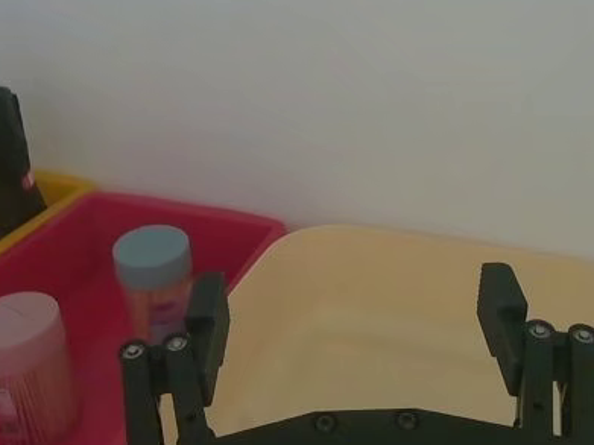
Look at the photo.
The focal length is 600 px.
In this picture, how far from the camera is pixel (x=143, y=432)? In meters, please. about 0.132 m
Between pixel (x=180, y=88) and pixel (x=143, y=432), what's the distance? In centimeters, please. about 35.9 cm
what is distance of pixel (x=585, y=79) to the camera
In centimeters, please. about 33.2 cm
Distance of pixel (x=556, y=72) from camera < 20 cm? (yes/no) no
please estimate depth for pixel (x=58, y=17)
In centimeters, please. about 46.4 cm
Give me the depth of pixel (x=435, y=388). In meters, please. about 0.403 m
